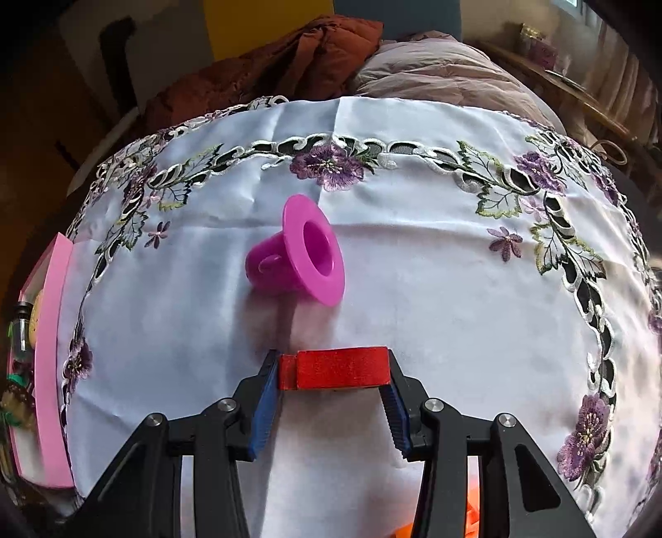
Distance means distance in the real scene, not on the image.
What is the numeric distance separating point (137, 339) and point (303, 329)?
121 mm

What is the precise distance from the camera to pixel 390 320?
5.14 inches

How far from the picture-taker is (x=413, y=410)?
0.244 ft

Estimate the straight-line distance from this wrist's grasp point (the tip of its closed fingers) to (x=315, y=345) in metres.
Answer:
0.011

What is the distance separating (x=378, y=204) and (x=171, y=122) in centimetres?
52.4

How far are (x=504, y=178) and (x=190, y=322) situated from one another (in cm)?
26.3

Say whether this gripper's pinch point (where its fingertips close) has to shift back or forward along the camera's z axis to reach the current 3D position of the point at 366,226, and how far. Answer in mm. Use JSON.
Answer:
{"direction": "forward", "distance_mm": 26}

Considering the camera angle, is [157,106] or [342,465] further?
[157,106]

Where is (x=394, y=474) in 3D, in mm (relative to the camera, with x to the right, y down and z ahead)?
(31, 89, 96)

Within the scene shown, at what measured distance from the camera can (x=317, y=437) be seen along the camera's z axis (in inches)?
4.27

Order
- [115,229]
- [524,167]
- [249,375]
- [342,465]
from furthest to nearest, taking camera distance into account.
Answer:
1. [115,229]
2. [524,167]
3. [249,375]
4. [342,465]

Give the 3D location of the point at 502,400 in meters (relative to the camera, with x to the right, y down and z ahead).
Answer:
(0.092, 0.060, 0.104)

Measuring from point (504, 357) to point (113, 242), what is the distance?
329mm

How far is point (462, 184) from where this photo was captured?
16.5 cm

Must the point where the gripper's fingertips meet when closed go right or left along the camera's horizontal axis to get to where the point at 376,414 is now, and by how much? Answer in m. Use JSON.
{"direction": "right", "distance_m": 0.022}

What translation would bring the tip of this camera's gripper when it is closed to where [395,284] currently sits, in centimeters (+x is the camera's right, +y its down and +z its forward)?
(3.6, -3.9, 0.9)

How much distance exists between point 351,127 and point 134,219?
0.228 meters

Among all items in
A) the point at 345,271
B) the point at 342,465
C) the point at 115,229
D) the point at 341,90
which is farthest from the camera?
the point at 341,90

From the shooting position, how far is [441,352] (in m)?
0.120

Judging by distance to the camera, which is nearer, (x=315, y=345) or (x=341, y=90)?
(x=315, y=345)

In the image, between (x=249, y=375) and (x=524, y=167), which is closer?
(x=249, y=375)

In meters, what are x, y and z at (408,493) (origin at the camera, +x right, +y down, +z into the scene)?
(0.039, 0.100, 0.090)

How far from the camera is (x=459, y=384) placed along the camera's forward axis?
0.112 metres

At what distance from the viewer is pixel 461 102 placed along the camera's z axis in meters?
0.264

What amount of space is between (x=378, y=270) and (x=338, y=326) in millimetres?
40

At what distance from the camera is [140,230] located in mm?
180

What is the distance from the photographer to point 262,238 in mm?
160
